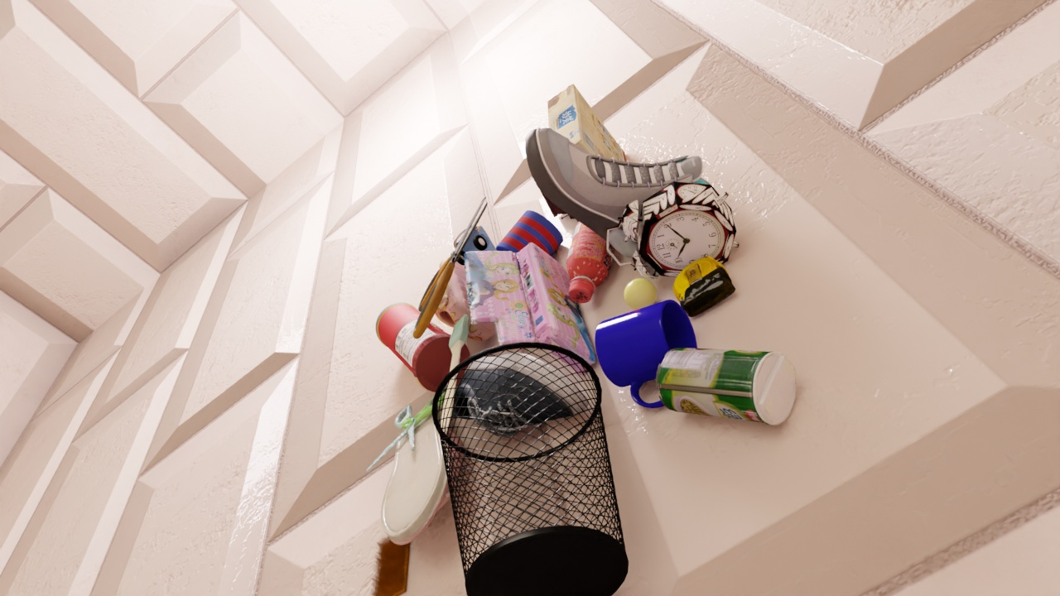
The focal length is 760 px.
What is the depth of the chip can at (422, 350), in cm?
116.9
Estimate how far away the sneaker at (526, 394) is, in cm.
92.5
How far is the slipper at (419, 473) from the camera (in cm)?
96.1
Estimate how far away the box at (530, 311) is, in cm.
99.8
